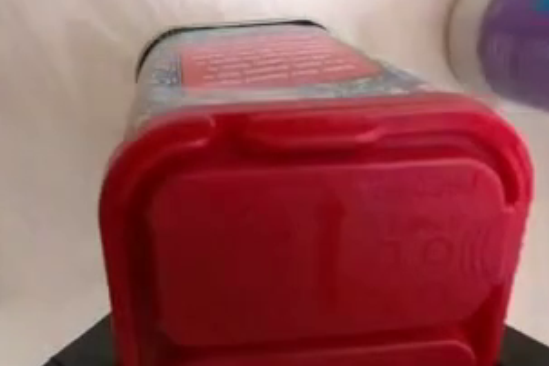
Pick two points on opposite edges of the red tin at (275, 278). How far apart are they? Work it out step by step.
Real span ≈ 4.6 cm
Endpoints: (107, 278), (513, 278)
Span in the image = 513 - 107 = 406 px
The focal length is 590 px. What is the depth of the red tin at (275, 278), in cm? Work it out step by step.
Distance = focal length × real span / span in the image = 590 × 4.6 / 406 = 6.7 cm
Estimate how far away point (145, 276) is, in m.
0.06
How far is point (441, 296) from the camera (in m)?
0.07
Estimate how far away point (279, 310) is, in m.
0.07
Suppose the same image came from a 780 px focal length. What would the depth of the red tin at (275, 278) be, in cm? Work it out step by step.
Distance = focal length × real span / span in the image = 780 × 4.6 / 406 = 8.8 cm
